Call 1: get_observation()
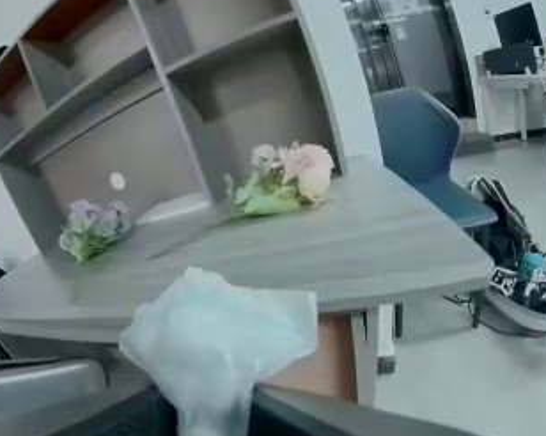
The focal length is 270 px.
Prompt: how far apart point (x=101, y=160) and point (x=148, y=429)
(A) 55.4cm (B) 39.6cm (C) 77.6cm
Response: (C)

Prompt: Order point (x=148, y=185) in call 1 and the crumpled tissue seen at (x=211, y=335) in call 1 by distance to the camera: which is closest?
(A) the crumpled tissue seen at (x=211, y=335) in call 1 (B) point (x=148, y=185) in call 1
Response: (A)

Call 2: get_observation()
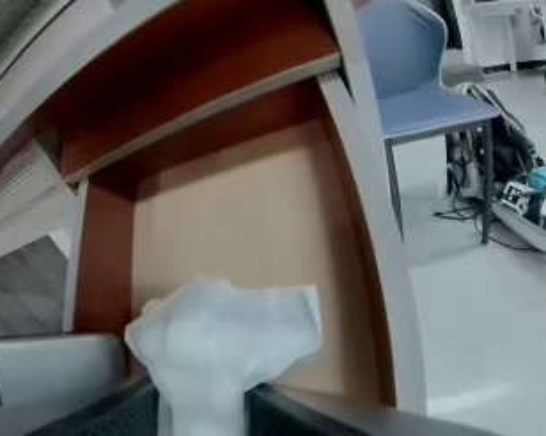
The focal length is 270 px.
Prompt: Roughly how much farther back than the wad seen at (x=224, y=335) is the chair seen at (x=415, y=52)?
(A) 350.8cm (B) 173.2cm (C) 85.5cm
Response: (C)

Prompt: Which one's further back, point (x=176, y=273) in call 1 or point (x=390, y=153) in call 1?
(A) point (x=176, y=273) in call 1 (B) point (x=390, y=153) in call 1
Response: (B)

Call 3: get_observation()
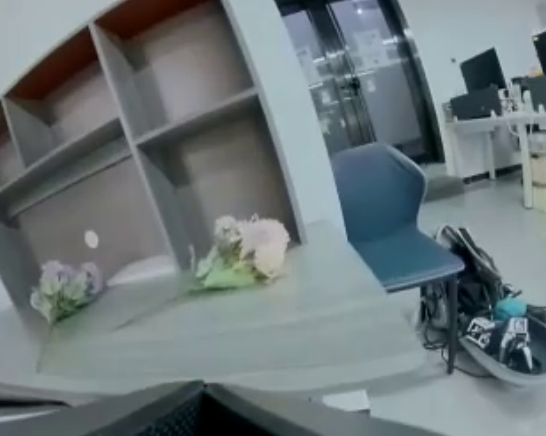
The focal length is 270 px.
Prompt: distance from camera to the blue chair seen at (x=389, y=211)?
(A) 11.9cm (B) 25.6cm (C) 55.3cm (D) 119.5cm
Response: (D)

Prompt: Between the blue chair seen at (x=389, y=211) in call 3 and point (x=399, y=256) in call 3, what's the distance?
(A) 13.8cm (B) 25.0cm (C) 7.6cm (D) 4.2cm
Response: (B)

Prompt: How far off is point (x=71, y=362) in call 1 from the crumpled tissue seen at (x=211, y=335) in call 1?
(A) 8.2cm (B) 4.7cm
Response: (A)

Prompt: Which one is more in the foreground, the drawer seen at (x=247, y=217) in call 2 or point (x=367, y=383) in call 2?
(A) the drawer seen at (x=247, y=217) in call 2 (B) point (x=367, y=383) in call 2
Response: (B)

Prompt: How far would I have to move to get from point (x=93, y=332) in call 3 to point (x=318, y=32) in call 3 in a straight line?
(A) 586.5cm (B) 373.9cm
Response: (B)

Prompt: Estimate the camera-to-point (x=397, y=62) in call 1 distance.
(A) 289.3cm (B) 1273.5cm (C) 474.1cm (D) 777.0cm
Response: (A)

